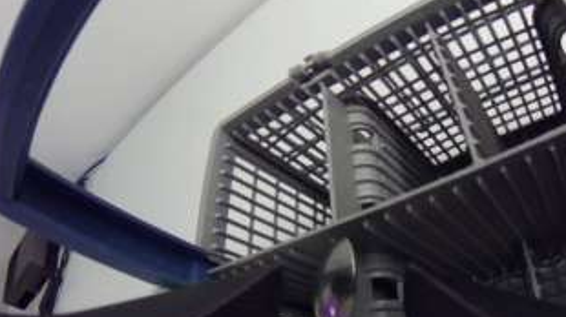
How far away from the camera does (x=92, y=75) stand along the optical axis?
0.57 meters

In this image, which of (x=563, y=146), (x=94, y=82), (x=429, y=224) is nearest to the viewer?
(x=563, y=146)

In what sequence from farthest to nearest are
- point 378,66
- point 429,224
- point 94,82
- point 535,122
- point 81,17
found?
point 94,82 > point 535,122 > point 378,66 > point 429,224 > point 81,17

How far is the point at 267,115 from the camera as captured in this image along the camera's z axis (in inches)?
7.41

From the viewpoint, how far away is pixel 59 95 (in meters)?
0.59

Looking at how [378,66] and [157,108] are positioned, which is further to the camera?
[157,108]

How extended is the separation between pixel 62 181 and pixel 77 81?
1.788 feet

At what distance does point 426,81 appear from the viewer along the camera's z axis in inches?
6.32

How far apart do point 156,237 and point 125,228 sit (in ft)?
0.04

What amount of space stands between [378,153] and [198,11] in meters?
0.45

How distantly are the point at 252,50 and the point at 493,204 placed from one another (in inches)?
15.69

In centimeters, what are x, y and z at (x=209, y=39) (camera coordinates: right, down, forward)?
(-10.8, -16.9, 56.8)

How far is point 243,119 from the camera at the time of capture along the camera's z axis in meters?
0.19

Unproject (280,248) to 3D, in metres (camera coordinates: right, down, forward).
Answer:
(-0.001, 0.030, 0.137)

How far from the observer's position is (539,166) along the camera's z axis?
98 mm

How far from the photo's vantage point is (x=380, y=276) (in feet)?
0.43

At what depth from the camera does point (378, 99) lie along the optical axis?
0.591 ft

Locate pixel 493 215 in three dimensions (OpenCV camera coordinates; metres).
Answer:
(0.067, 0.018, 0.119)

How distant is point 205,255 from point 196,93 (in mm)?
395

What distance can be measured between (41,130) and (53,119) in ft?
0.13

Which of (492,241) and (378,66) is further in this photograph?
(378,66)

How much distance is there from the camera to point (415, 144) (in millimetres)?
200

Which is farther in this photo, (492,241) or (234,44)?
(234,44)
